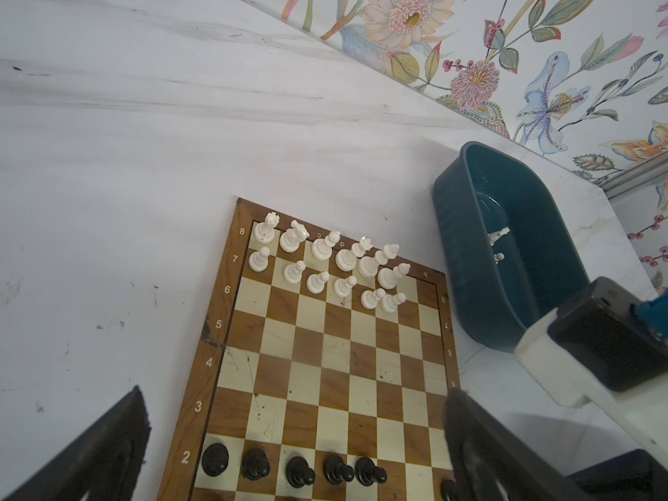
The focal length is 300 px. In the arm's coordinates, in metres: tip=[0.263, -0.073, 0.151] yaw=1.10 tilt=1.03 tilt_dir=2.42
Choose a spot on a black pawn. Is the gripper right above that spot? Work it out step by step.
Black pawn: at (215, 457)
Going straight down, the gripper lands at: (217, 416)
Error right in the image ≈ 0.000 m
Error up in the image ≈ -0.020 m
Image right, in the arm's axes = (cos(yaw), sin(yaw)) = (cos(1.10), sin(1.10)) = (0.454, 0.891)
Image up, in the arm's axes = (-sin(yaw), cos(yaw)) = (-0.891, 0.454)
Move = error right · image right + error up · image up = 0.000 · (0.454, 0.891) + (-0.020) · (-0.891, 0.454) = (0.018, -0.009) m
Target = tip + move = (0.263, -0.073) + (0.018, -0.009) = (0.281, -0.082) m
Distance to move = √(0.018² + (-0.009)²) = 0.02012 m
Lined up (within 0.02 m)? 0.02012 ≥ 0.02, so no
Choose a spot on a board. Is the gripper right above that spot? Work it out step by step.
Board: at (317, 376)
Going straight down, the gripper lands at: (217, 416)
Error right in the image ≈ 0.073 m
Error up in the image ≈ 0.025 m
Image right, in the arm's axes = (cos(yaw), sin(yaw)) = (cos(1.10), sin(1.10)) = (0.454, 0.891)
Image up, in the arm's axes = (-sin(yaw), cos(yaw)) = (-0.891, 0.454)
Move = error right · image right + error up · image up = 0.073 · (0.454, 0.891) + 0.025 · (-0.891, 0.454) = (0.011, 0.076) m
Target = tip + move = (0.263, -0.073) + (0.011, 0.076) = (0.274, 0.003) m
Distance to move = √(0.011² + 0.076²) = 0.077 m
Lined up (within 0.02 m)? 0.077 ≥ 0.02, so no
